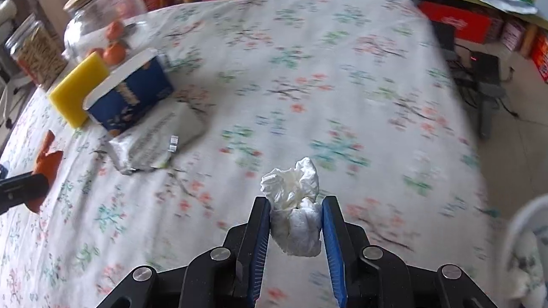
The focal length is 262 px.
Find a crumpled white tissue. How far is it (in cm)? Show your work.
Location: (295, 196)
Endpoints: (287, 169), (297, 257)
Apparent size = √((297 − 287)² + (257 − 169)²) = 89 px
Real size ≈ 4.4 cm
Depth = focal length × real size / apparent size = 262 × 4.4 / 89 = 13.0 cm
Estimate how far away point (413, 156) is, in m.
0.20
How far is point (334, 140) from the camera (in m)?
0.21
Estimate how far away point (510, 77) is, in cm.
65.1
